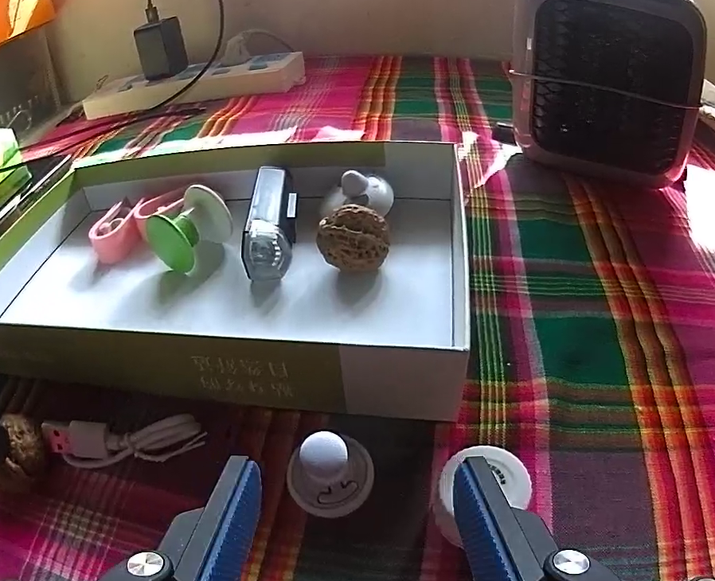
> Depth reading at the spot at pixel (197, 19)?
523 mm
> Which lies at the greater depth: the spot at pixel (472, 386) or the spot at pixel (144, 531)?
The spot at pixel (472, 386)
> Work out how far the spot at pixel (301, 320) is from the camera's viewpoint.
200 mm
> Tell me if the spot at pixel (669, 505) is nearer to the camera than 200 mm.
Yes
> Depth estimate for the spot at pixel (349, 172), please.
236 mm
